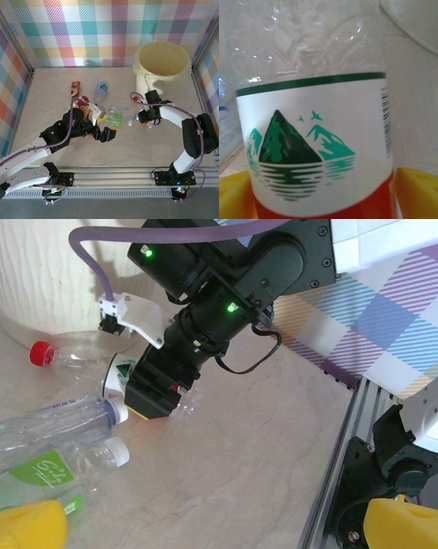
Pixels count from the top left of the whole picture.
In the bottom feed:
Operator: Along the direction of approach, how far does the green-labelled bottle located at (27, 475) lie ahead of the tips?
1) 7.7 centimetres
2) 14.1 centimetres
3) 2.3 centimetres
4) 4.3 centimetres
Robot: 2
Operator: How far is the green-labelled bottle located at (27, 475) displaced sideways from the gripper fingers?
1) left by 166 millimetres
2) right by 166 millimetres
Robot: 1
